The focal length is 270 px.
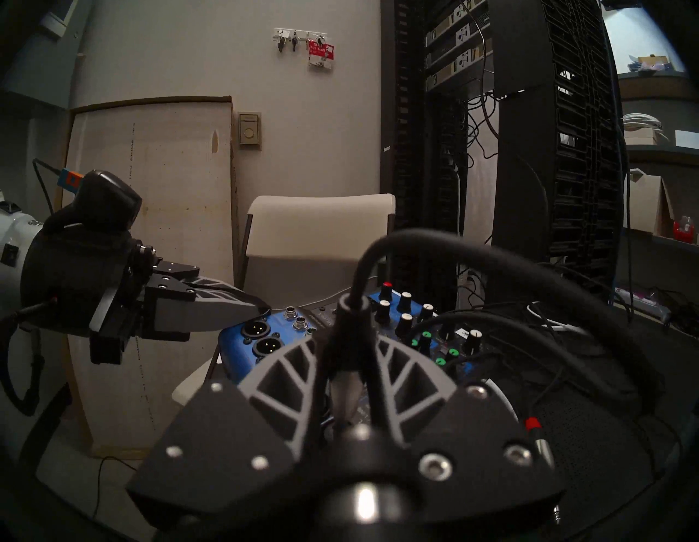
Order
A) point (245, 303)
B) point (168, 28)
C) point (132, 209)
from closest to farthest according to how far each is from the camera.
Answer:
point (132, 209) < point (245, 303) < point (168, 28)

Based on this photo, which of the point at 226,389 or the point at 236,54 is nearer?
the point at 226,389

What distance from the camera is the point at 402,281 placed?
1.157m

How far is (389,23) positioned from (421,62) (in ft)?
0.735

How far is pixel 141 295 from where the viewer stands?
0.158 meters

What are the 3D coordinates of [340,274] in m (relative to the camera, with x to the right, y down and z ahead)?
(-0.024, 0.045, 1.210)

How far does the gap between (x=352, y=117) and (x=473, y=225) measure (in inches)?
32.45

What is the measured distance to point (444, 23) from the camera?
77.3cm

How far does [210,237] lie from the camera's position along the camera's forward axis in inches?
33.83

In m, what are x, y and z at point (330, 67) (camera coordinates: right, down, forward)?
(-0.060, -0.796, 0.994)

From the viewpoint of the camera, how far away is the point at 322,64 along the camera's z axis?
0.973m

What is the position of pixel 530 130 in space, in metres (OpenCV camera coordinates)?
(0.348, -0.252, 0.442)

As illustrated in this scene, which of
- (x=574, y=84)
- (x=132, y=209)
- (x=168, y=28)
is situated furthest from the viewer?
(x=168, y=28)

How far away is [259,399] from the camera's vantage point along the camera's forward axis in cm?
7.4

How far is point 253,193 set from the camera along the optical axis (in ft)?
3.355

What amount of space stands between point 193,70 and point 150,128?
0.942ft

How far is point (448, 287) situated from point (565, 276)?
0.764 meters

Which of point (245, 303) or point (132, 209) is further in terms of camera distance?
point (245, 303)

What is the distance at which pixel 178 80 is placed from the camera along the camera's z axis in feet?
2.783

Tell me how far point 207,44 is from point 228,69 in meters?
0.136

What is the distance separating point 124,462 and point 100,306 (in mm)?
1129

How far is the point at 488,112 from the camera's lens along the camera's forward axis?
1100 mm

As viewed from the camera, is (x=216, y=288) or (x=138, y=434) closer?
(x=216, y=288)
